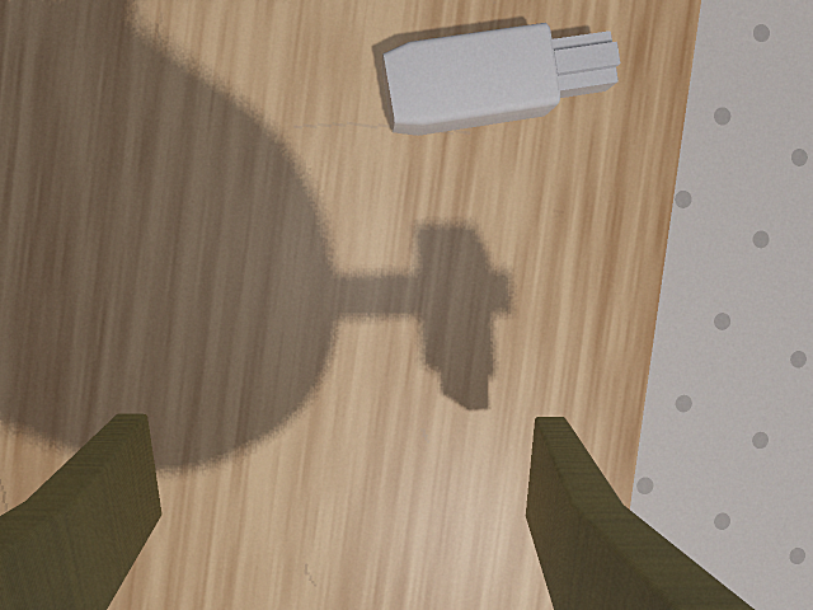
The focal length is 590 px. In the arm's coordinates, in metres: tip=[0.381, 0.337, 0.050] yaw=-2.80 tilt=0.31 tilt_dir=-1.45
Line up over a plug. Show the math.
Plug: at (492, 76)
Spot straight below the gripper: (346, 426)
Gap right in the image: about 0.032 m
Gap up in the image: about 0.080 m
Image right, in the arm's axes = (cos(yaw), sin(yaw)) = (cos(-2.80), sin(-2.80)) = (-0.942, -0.335)
Image up, in the arm's axes = (-sin(yaw), cos(yaw)) = (0.335, -0.942)
Move = gap right * image right + gap up * image up = 0.032 * (-0.942, -0.335) + 0.080 * (0.335, -0.942) = (-0.003, -0.086) m
Goal = tip + move = (0.381, 0.337) + (-0.003, -0.086) = (0.378, 0.251) m
Distance to move = sqrt((-0.003)^2 + (-0.086)^2) = 0.086 m
Lined up before moving (within 0.02 m)? 0.086 >= 0.02, so no
